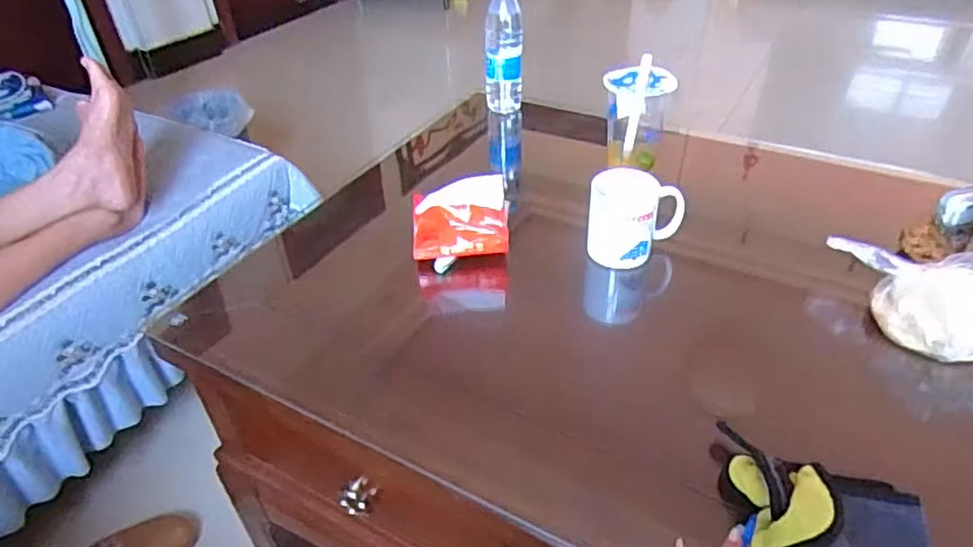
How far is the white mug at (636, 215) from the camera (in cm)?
78.7
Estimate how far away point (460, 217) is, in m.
0.78
